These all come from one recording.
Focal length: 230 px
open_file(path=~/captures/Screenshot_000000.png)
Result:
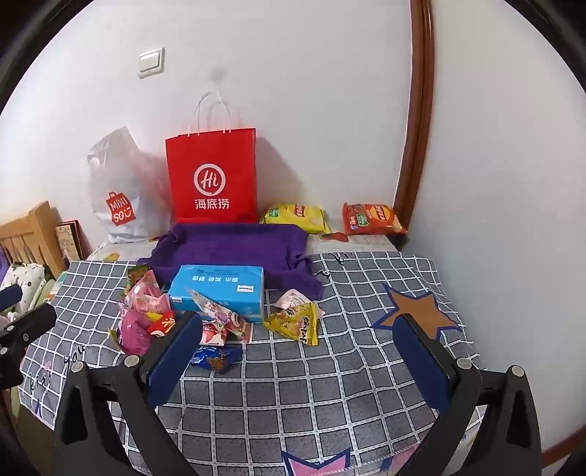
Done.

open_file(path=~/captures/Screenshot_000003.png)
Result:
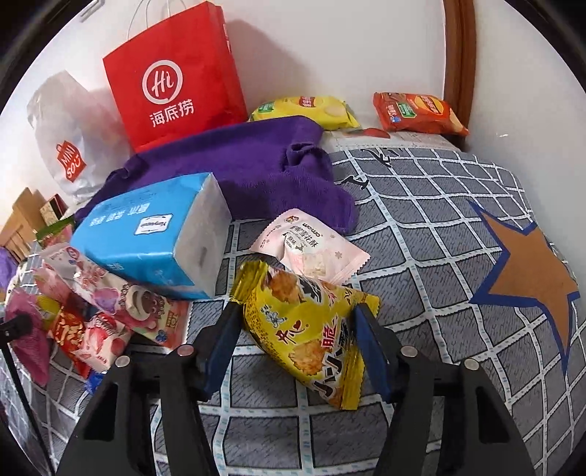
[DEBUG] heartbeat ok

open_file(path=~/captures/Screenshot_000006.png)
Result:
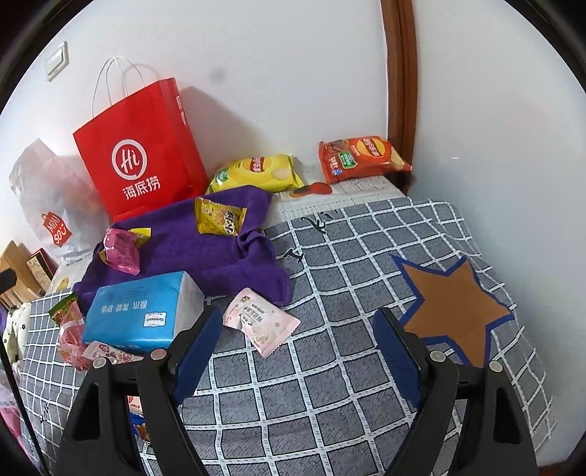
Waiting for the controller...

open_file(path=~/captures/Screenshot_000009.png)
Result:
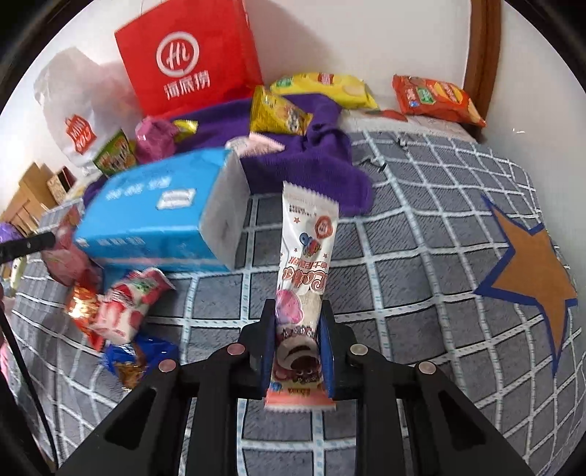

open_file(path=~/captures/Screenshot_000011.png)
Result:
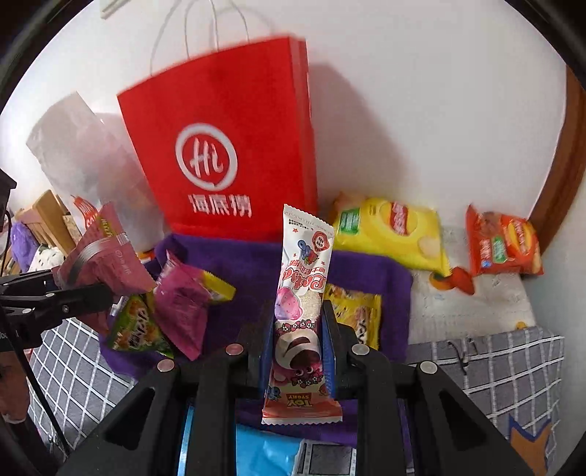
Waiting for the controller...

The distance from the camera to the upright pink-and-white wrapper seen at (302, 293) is 11.3 centimetres.
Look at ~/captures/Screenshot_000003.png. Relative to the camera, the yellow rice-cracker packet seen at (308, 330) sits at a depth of 9.7 centimetres.
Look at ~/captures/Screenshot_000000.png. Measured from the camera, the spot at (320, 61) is 45.5 centimetres away.
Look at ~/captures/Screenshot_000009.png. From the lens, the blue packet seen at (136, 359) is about 10.7 centimetres away.
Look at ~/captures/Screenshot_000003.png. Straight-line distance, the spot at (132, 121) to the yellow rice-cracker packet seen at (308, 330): 46.2 centimetres.
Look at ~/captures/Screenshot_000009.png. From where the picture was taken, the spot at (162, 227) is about 11.6 centimetres away.
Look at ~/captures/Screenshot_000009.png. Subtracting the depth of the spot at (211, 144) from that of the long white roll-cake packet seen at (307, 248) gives -16.2 centimetres.
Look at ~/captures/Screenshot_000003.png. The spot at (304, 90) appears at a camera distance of 37.7 centimetres.
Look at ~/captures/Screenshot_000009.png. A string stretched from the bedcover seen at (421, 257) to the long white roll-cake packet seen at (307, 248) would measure 8.9 centimetres.
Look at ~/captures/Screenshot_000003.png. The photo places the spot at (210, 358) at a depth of 6.7 centimetres.
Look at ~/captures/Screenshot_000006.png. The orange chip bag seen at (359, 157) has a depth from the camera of 43.5 centimetres.
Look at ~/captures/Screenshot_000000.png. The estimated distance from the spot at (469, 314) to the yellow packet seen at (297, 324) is 41.8 centimetres.
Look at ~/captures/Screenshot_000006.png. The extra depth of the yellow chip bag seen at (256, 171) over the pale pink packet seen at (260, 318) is 20.3 centimetres.
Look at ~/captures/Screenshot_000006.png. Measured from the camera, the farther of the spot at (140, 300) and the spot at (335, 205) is the spot at (335, 205).
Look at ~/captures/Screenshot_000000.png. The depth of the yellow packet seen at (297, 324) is 31.4 centimetres.
